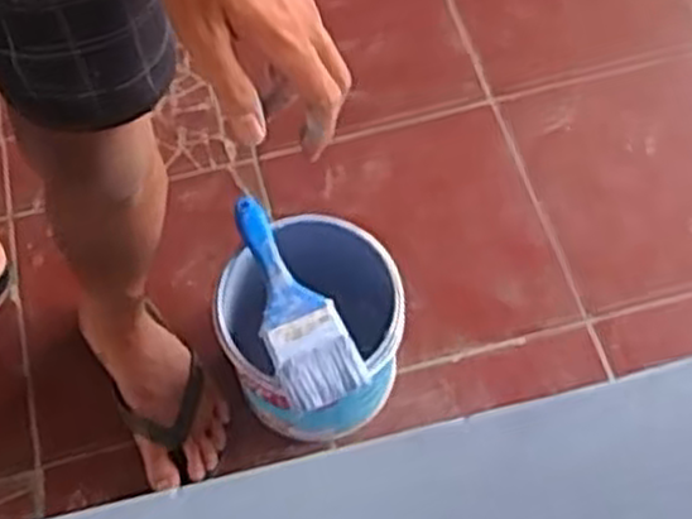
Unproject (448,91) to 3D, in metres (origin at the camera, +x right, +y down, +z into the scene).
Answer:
(0.141, -0.232, 1.284)

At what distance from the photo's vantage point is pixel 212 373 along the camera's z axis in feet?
3.492

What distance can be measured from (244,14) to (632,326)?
0.793 metres

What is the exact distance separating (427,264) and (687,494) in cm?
77.1

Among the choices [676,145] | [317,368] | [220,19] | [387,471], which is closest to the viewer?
[387,471]

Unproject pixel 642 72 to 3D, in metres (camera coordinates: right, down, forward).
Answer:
(0.410, -0.261, 1.306)

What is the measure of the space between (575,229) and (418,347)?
0.253 metres

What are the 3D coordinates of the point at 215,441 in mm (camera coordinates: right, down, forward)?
(-143, 196, 1038)

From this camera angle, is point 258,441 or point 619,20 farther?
point 619,20

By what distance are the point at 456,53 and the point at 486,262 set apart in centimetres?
32.7

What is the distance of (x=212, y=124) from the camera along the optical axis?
124.8 cm

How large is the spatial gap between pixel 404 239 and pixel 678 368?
0.763 metres

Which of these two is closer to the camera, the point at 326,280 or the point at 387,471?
the point at 387,471

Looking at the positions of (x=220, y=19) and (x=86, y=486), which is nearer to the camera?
(x=220, y=19)

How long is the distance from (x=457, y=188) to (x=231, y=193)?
29.2 centimetres

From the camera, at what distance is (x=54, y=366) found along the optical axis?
1.127 m

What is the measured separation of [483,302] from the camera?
3.755ft

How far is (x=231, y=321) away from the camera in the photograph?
93.1 centimetres

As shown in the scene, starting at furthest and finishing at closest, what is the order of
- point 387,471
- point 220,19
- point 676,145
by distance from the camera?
point 676,145, point 220,19, point 387,471

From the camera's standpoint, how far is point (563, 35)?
134.1 centimetres

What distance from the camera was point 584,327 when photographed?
3.717 ft

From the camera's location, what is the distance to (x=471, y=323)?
1.133 meters

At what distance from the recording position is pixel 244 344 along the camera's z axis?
924mm
